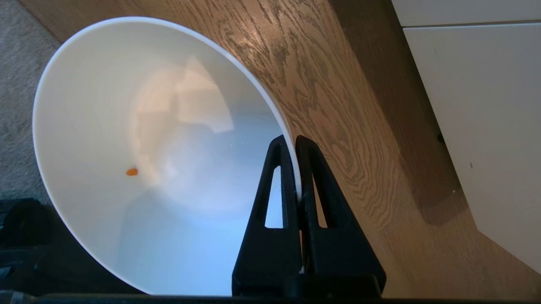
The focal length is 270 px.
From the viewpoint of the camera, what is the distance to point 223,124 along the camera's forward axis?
169mm

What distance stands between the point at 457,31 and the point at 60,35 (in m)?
0.597

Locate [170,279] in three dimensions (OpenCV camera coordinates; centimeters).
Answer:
(-6.1, 7.7, 16.2)

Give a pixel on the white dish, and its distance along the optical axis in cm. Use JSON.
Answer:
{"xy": [148, 160], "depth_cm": 18.5}

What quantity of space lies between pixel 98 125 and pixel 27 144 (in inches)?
18.25

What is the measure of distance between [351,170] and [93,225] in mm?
607

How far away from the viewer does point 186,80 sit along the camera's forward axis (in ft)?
0.514

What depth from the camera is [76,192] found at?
0.150m

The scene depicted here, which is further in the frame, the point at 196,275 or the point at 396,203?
the point at 396,203

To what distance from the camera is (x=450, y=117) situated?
0.510 meters

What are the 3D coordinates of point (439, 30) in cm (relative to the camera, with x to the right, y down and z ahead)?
(24.3, -17.5, 39.0)

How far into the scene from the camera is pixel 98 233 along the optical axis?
156 millimetres

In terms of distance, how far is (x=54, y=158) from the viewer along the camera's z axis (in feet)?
0.459

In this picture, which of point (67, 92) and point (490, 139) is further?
point (490, 139)

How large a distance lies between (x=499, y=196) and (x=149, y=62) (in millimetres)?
663

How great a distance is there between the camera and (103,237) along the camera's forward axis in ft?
0.513

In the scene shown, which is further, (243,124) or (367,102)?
(367,102)

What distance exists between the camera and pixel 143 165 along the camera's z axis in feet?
0.606
